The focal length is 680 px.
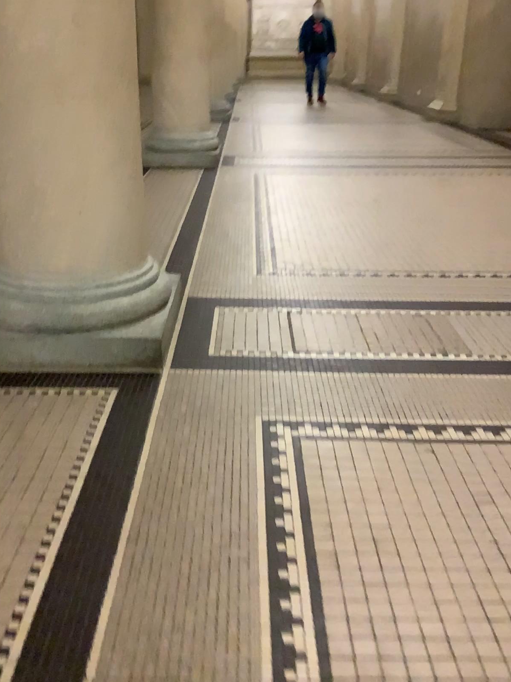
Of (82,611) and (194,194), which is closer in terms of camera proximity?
(82,611)

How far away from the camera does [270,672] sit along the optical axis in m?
1.18

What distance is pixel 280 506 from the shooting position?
159 centimetres

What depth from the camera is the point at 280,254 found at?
3.52 metres

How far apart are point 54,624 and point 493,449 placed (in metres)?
1.20

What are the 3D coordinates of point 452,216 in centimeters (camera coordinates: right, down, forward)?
(127, -80, 439)

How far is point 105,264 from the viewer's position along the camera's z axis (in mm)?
2278

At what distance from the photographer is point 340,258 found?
351 cm

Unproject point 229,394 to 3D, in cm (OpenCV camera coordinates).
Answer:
(-8, 16, 208)

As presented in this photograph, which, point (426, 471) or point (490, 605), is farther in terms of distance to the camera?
point (426, 471)

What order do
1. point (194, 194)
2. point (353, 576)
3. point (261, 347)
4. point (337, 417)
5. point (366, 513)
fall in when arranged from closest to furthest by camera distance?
point (353, 576)
point (366, 513)
point (337, 417)
point (261, 347)
point (194, 194)

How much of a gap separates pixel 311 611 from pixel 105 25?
170 centimetres

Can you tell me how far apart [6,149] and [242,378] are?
103 cm

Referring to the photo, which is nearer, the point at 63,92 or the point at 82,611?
the point at 82,611

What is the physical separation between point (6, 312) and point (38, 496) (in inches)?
33.5

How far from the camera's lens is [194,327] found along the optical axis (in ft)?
8.44

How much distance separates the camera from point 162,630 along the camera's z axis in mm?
1245

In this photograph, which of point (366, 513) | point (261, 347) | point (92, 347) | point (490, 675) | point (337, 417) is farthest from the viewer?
point (261, 347)

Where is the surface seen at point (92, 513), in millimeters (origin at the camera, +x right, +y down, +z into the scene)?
(-373, 393, 1553)

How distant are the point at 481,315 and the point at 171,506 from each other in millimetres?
1672

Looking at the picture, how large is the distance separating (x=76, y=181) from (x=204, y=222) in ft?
6.49

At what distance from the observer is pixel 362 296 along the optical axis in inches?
116

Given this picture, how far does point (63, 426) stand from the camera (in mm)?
1889
